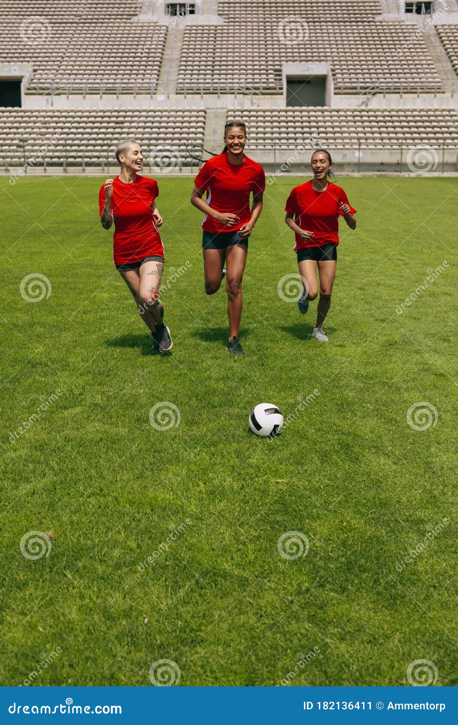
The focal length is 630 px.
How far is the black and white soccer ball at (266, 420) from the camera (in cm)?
469.9
